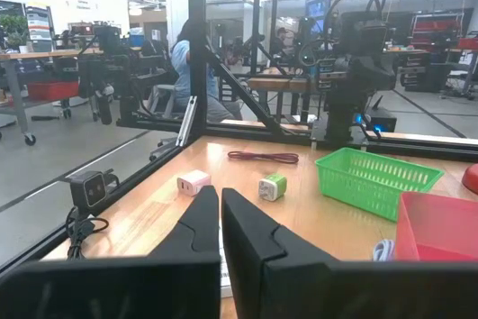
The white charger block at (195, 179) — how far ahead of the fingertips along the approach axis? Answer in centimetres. 35 centimetres.
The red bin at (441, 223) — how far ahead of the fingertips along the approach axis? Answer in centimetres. 20 centimetres.
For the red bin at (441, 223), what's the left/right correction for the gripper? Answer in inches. 11 inches to the right.
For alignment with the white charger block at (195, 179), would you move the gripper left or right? Left.
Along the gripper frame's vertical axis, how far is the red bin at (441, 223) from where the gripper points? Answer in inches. 6 inches down.
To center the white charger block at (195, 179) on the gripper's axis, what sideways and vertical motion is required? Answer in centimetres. 2 centimetres to the left and 15 centimetres down.
